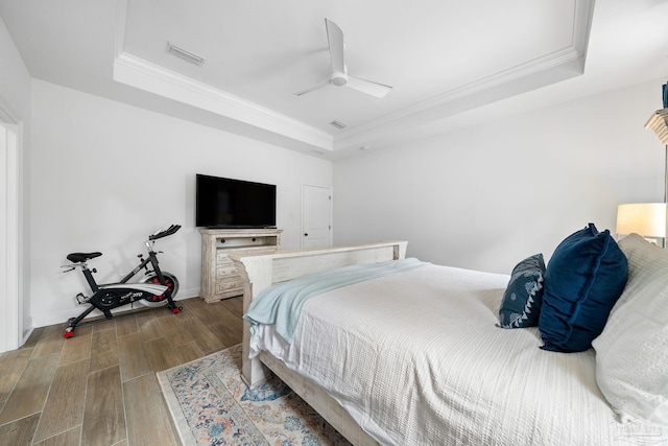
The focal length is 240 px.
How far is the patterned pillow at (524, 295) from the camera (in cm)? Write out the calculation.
Edge pixels: (529, 256), (517, 328)
True size ≈ 33.1 cm
Size in the image = √((529 - 517)² + (328 - 256)²) = 73 px
Distance from the camera = focal length × true size / size in the image = 240 × 33.1 / 73 = 108.8 cm
